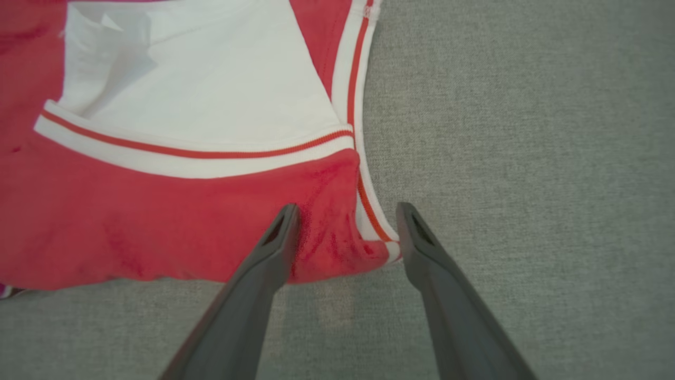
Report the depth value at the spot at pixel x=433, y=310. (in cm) Approximately 7.3 centimetres
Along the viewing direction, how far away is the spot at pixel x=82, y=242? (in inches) Approximately 4.3 inches
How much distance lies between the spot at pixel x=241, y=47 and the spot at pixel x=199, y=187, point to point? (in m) Approximately 0.081 metres
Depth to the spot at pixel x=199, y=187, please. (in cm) Approximately 12.1 centimetres
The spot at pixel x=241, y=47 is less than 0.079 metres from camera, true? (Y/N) N
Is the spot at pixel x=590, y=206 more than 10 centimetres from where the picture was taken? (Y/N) Y
